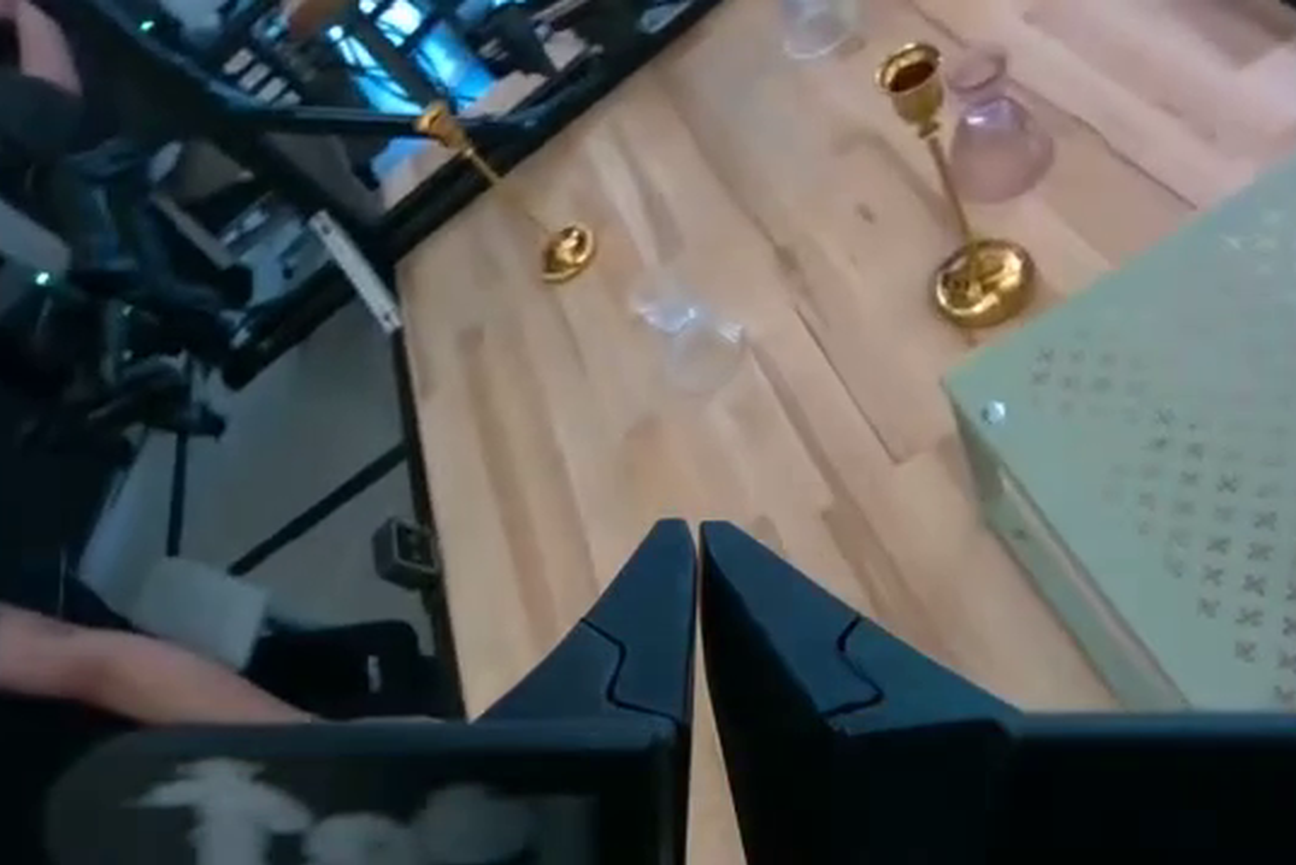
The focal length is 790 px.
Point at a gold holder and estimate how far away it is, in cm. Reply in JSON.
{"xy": [572, 239], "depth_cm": 75.5}
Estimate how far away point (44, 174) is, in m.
0.93
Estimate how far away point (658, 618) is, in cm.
7.5
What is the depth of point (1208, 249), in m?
0.31
